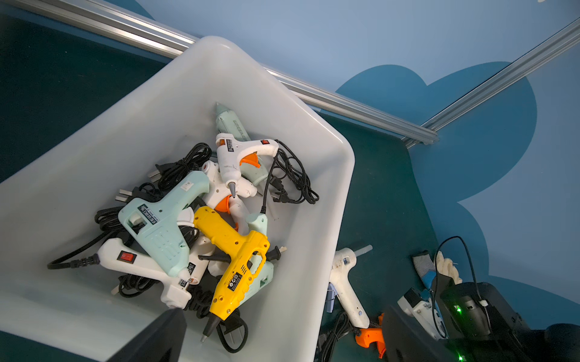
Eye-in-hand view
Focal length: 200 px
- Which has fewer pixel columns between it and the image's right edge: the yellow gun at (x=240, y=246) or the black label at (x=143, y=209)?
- The yellow gun.
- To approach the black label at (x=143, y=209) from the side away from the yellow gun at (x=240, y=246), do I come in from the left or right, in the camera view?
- Left.
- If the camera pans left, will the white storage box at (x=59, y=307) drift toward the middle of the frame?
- Yes.
